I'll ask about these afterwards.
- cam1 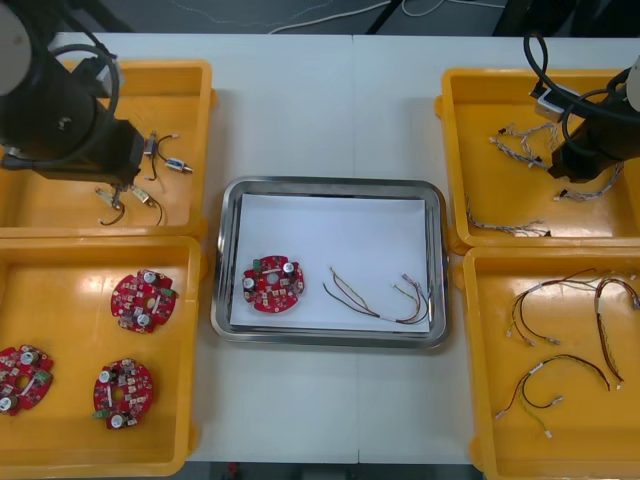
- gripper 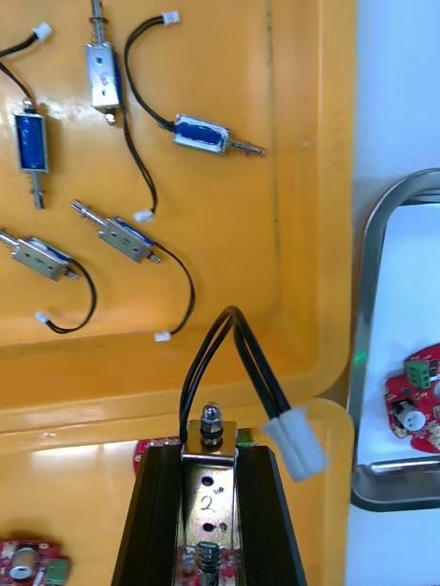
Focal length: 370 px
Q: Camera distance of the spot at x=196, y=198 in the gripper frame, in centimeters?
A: 22.4
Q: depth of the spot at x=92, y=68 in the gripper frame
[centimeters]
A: 18.2
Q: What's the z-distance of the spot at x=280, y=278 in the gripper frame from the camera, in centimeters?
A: 24.8
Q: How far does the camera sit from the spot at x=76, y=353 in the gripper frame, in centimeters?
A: 23.6
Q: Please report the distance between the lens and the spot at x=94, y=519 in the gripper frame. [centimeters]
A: 30.9
